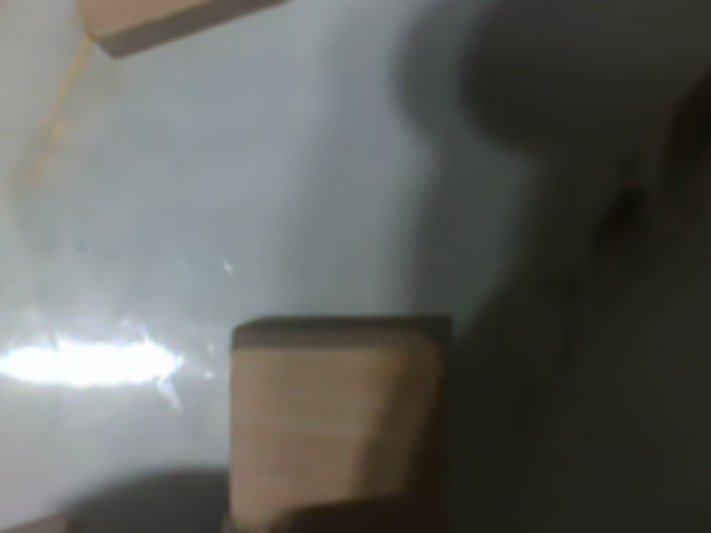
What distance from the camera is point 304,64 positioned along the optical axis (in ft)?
0.705

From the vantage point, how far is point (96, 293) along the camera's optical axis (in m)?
0.214

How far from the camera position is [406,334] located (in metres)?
0.201

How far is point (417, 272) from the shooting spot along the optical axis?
0.715 feet

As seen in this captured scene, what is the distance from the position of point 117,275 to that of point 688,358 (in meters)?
0.093

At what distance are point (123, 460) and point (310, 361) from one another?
4.5 cm

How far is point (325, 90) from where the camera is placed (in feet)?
0.707

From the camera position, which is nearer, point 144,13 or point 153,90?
point 144,13

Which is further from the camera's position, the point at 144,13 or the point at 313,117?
the point at 313,117

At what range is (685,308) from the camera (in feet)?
0.727

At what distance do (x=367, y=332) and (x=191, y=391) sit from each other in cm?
3.2

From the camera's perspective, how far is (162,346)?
0.215 metres

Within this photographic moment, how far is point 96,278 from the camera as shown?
21.4 centimetres

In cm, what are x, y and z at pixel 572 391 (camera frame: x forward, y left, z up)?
(22.1, -3.5, -2.0)

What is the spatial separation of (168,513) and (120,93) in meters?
0.068

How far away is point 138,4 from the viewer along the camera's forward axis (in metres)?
0.184

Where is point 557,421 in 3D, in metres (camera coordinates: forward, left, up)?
(0.221, -0.033, -0.025)

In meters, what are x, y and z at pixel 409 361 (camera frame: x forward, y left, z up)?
(0.190, -0.008, -0.013)

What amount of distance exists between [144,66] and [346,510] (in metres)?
0.077
